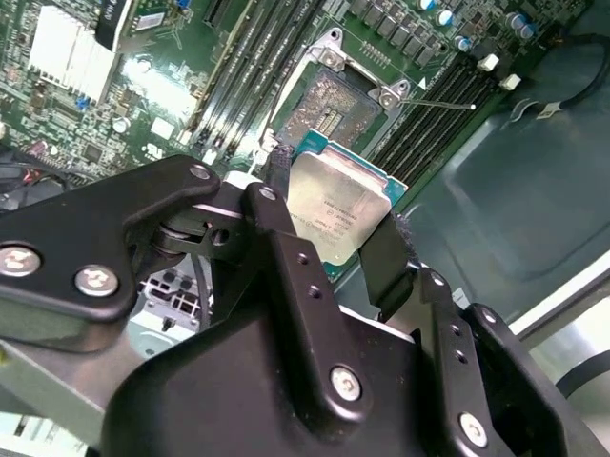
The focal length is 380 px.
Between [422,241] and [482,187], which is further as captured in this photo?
[422,241]

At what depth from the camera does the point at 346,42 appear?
0.772 feet

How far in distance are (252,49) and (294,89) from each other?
0.04 metres

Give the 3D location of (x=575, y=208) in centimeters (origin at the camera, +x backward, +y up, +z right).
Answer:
(-17.3, 0.9, 12.5)

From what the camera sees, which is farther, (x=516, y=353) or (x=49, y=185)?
(x=49, y=185)

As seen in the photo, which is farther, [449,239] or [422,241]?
[422,241]

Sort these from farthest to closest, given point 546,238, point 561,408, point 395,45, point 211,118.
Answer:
point 211,118 → point 395,45 → point 546,238 → point 561,408

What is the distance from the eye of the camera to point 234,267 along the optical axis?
0.11m

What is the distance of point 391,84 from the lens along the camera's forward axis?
0.25m

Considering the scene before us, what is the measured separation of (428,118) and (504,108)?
0.05 meters

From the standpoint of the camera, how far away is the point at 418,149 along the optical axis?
0.27 meters

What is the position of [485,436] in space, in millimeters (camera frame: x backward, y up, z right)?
(-67, -38, 33)

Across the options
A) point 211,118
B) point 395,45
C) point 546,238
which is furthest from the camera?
point 211,118

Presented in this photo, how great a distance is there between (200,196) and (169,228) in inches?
0.48

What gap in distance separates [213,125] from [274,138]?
0.04 meters

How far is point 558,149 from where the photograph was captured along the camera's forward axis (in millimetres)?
200

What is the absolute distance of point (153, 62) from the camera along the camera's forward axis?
0.24 metres

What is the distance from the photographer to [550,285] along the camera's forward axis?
0.516 ft

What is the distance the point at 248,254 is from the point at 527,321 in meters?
0.13

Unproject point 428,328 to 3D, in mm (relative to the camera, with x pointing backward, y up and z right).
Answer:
(-92, -25, 31)

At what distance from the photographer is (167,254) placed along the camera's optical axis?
0.10m

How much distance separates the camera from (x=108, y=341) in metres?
0.06

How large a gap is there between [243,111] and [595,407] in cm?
33.1
